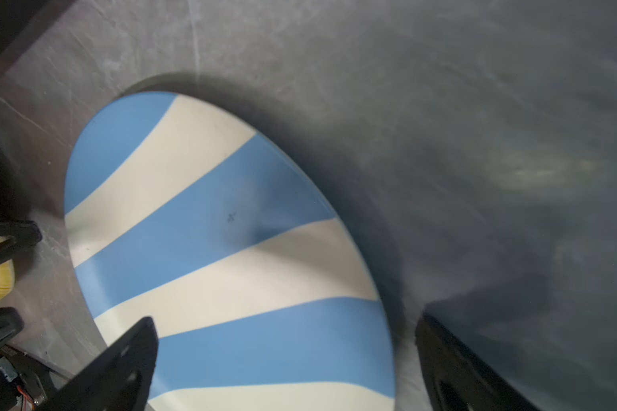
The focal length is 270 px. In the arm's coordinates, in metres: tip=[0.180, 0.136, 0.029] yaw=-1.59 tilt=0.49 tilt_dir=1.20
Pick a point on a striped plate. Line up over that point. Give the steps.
Striped plate: at (211, 243)
Going straight down, the gripper lands at: (307, 300)
Error right in the image ≈ -0.050 m
Error up in the image ≈ 0.011 m
Image right, in the arm's axes = (cos(yaw), sin(yaw)) = (cos(-1.59), sin(-1.59)) = (-0.019, -1.000)
Image up, in the arm's axes = (-sin(yaw), cos(yaw)) = (1.000, -0.019)
Move = error right × image right + error up × image up = -0.050 × (-0.019, -1.000) + 0.011 × (1.000, -0.019) = (0.012, 0.050) m
Goal = tip + move = (0.180, 0.136) + (0.012, 0.050) = (0.192, 0.186) m
Distance to move = √(0.012² + 0.050²) = 0.051 m
Already lined up (within 0.02 m)? 0.051 ≥ 0.02, so no
